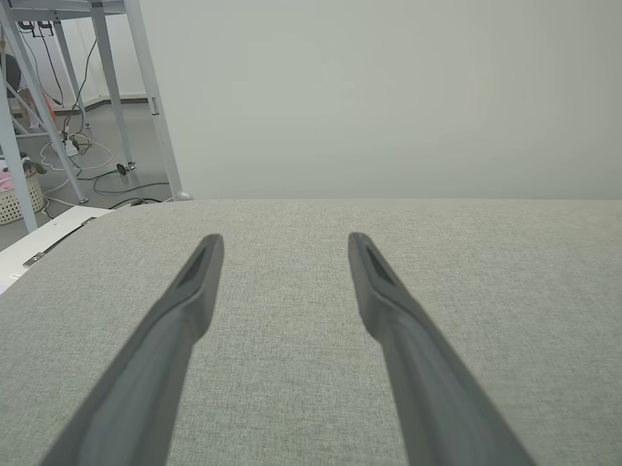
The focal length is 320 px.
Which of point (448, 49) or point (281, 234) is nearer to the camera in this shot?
point (281, 234)

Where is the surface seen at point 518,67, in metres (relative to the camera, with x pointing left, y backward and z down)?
(-0.327, -0.521, -0.263)

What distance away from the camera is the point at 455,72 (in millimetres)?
529

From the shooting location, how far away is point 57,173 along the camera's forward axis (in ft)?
4.543

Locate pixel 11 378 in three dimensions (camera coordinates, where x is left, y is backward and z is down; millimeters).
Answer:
(217, -200, 107)

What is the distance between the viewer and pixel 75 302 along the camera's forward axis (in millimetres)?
263

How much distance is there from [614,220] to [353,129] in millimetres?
380

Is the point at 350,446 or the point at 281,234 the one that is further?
the point at 281,234

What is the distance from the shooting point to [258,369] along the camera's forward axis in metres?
0.213

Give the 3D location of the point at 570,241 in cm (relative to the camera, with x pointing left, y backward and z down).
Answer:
(-25.8, -34.0, 0.8)

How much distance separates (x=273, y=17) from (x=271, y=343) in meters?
0.503

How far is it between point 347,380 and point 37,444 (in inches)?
7.64

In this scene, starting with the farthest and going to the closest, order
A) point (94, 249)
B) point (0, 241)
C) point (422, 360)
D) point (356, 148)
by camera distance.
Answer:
point (0, 241), point (356, 148), point (94, 249), point (422, 360)

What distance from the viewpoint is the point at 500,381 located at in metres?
0.212

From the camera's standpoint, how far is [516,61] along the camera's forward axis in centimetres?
51.5

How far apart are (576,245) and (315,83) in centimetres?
42.8

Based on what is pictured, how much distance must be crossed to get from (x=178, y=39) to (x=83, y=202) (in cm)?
96.4

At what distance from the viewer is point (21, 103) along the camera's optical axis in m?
1.905

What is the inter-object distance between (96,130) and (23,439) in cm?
241.8

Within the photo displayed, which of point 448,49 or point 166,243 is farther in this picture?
point 448,49

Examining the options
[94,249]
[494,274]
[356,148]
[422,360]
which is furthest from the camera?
[356,148]

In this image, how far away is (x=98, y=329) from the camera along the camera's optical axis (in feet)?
0.780

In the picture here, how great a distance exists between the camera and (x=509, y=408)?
0.198 meters
